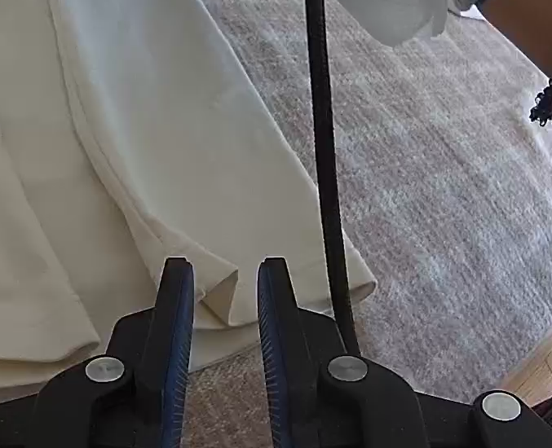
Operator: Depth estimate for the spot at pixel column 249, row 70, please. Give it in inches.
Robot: Looks like 10.4 in.
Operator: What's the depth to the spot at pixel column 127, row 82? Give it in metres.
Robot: I'd say 0.215 m.
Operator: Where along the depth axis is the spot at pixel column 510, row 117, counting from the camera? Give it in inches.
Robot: About 14.0 in.
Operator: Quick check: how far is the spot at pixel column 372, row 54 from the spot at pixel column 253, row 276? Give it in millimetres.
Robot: Looks like 201 mm.
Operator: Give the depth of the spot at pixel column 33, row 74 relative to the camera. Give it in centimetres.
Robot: Approximately 19.5 cm.
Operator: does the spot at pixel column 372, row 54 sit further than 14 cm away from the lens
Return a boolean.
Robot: True
